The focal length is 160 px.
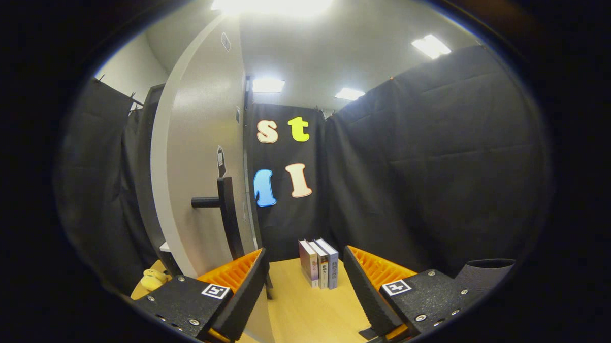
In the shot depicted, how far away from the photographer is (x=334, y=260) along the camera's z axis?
1.646 ft

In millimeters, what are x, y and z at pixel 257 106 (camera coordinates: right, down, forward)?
(-369, -570, 1124)

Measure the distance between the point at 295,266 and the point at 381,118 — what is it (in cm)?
99.0

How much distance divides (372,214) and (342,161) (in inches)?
18.12

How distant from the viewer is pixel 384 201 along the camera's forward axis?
2.585ft

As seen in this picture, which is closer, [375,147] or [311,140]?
[375,147]

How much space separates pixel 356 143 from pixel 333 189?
1.286 feet

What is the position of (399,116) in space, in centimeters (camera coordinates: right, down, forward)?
(45.5, -30.8, 65.8)

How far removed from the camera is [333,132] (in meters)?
1.174

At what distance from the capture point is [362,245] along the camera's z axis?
2.810 feet

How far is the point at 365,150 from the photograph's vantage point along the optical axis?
3.005 ft

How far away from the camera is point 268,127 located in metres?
1.146

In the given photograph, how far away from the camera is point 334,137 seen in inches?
46.16

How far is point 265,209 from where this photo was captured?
3.570 feet

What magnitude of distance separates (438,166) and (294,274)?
827 millimetres

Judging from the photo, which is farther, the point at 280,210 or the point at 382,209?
the point at 280,210
